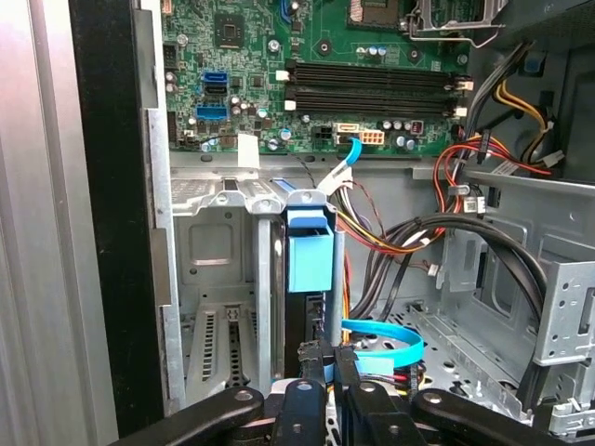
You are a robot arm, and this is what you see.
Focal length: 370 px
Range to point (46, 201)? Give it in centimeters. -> about 29.3 cm
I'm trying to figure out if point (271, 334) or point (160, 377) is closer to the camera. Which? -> point (160, 377)
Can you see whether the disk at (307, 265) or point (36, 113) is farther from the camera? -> point (36, 113)
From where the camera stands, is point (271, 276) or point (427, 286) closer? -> point (271, 276)
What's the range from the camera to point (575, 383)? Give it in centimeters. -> about 22.5 cm
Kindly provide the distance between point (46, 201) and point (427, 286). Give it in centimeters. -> about 35.3 cm
